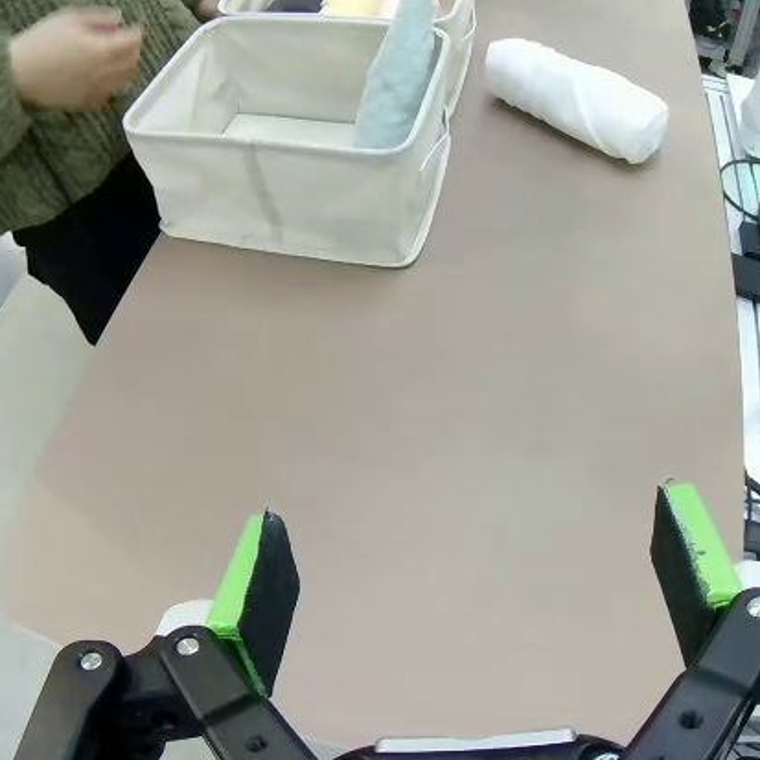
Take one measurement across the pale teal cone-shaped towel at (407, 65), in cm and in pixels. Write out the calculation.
Real span ≈ 5.3 cm
Edges: (376, 55), (429, 72)
Span in the image = √((429 - 376)² + (72 - 55)²) = 56 px
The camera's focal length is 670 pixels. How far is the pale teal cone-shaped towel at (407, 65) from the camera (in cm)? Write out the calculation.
Depth = focal length · real span / span in the image = 670 · 5.3 / 56 = 63.4 cm
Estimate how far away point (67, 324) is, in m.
1.71
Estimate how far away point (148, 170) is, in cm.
59.2
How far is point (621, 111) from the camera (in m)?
0.67
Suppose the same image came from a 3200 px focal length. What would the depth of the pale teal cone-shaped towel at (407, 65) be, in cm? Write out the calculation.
Depth = focal length · real span / span in the image = 3200 · 5.3 / 56 = 302.9 cm
